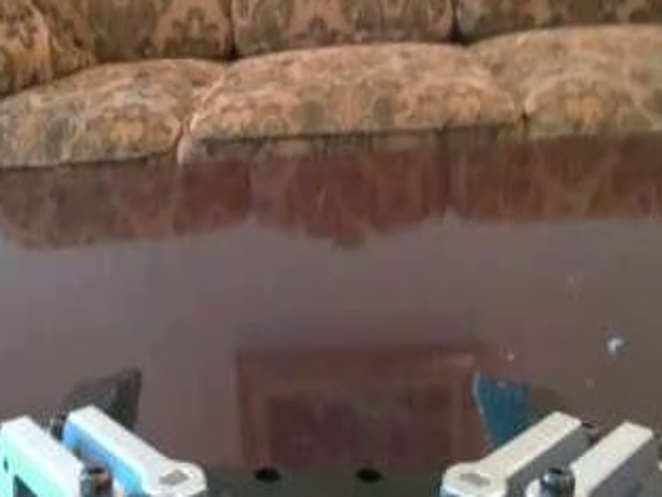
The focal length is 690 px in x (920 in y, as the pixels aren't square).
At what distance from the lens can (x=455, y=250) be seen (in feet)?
1.78

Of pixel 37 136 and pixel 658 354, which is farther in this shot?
pixel 37 136

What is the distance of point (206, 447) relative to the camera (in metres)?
0.35

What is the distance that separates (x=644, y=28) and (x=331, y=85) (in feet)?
2.46

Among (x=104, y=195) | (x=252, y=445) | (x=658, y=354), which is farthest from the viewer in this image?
(x=104, y=195)

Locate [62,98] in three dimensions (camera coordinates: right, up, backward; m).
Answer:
(-0.504, 0.210, -1.229)

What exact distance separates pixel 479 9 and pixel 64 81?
925 mm

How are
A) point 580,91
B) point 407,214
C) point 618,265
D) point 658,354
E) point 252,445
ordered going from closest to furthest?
point 252,445, point 658,354, point 618,265, point 407,214, point 580,91

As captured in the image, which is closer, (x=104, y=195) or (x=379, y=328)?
(x=379, y=328)

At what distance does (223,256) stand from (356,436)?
0.795ft

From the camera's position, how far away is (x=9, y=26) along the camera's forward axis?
133.8 centimetres

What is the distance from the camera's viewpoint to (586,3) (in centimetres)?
154.5

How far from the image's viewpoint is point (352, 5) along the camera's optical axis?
1577mm

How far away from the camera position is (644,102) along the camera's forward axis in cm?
108.6

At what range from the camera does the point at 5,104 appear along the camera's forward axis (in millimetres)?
1233

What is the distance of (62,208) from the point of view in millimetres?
678

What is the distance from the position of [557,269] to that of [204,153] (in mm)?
707

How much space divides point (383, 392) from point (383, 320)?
0.251 feet

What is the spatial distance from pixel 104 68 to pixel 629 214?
122.3cm

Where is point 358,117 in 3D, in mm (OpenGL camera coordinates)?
(40, 156, -1081)

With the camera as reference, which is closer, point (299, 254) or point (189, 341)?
point (189, 341)

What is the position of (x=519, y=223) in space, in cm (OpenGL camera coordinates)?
(15.3, 1.7, -58.4)

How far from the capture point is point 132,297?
50.4 cm
